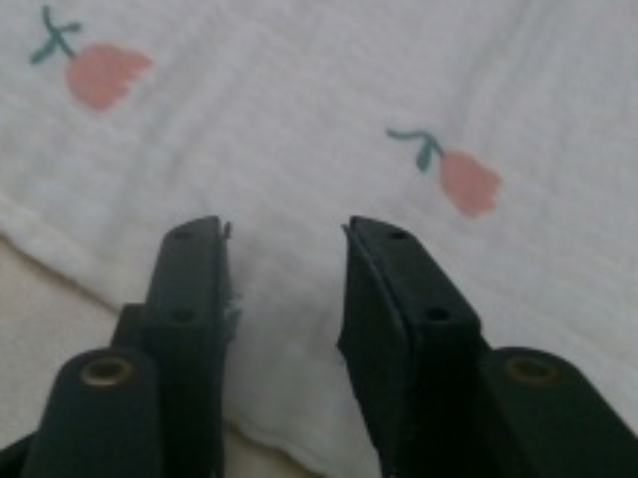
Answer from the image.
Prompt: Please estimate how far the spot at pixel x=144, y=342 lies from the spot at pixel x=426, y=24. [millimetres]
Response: 115 millimetres

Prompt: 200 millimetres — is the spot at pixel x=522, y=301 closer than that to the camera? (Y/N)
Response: Y

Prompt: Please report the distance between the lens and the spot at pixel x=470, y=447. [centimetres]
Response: 7.7 centimetres

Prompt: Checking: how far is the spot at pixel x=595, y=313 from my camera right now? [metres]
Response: 0.138 metres

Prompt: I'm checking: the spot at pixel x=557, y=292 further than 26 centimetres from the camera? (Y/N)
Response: N

